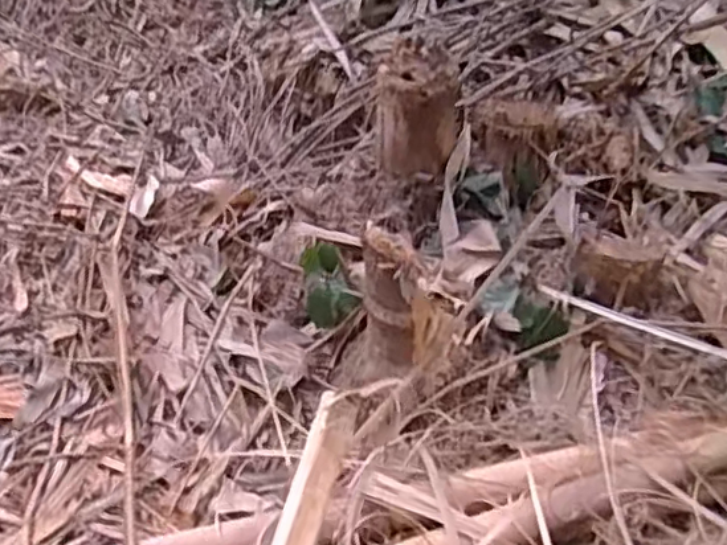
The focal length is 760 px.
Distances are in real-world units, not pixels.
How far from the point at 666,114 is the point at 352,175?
537 mm

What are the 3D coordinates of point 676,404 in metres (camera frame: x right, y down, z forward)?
(0.392, 0.165, 0.958)

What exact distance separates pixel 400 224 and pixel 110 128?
2.988 ft

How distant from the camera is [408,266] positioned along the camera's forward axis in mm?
888

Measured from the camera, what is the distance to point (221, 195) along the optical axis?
4.820ft

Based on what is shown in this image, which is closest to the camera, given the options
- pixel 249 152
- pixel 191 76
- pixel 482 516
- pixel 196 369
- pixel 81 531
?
pixel 482 516

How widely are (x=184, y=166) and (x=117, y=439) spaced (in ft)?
2.471

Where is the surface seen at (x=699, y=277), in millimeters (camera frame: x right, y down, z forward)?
(471, 6, 1070)

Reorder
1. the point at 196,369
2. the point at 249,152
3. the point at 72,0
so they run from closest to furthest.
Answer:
the point at 196,369 → the point at 249,152 → the point at 72,0

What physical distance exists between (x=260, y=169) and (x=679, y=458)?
3.143 feet

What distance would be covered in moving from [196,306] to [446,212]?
0.434 metres

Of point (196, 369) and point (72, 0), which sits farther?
point (72, 0)

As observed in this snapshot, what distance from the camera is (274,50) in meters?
1.774

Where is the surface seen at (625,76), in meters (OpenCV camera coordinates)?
(0.466, -0.350, 1.358)

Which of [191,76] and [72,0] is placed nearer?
[191,76]

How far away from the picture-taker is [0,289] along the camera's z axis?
1.277 meters

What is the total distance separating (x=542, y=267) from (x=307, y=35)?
954 mm

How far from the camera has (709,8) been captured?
4.574 ft

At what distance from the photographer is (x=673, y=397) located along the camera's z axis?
37.10 inches

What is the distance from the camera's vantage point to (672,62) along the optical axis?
4.447 ft

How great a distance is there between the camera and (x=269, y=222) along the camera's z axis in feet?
4.647

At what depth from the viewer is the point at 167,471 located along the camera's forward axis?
0.975 meters

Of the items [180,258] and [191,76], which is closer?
[180,258]
